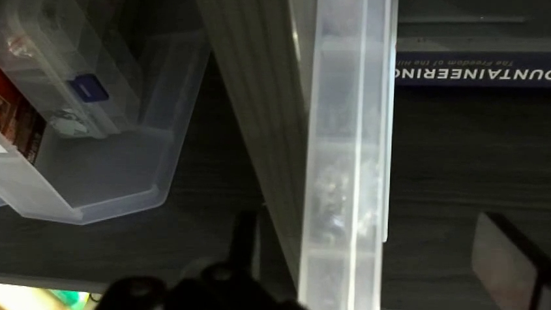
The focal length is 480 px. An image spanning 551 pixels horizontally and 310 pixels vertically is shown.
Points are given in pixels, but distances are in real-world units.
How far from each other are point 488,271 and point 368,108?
0.220 feet

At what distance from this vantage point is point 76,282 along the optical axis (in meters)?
0.360

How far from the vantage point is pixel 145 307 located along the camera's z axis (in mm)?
102

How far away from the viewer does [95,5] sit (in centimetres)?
36.3

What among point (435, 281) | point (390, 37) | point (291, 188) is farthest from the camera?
point (435, 281)

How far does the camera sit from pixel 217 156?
1.347ft

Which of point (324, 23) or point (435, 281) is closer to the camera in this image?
point (324, 23)

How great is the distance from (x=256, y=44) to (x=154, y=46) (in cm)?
37.8

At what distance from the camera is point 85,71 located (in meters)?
0.346

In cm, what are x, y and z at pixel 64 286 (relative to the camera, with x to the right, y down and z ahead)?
(-16.3, 10.2, 36.8)

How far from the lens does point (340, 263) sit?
0.483 feet

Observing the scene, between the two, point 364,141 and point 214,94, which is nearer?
point 364,141

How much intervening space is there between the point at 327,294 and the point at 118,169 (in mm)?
291

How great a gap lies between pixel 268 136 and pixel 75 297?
78.5 cm

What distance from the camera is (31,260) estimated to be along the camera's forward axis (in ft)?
1.231

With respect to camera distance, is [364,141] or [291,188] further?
[291,188]

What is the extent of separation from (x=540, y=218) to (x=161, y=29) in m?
0.388

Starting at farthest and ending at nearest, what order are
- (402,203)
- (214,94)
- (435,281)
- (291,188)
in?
(214,94)
(402,203)
(435,281)
(291,188)

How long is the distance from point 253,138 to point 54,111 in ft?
0.883

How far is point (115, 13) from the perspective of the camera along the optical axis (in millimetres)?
413

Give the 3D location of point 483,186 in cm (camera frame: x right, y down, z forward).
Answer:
(15.2, 2.4, 34.8)

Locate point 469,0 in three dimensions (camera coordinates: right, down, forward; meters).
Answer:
(0.140, -0.111, 0.348)

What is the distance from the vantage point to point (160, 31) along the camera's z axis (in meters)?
0.501
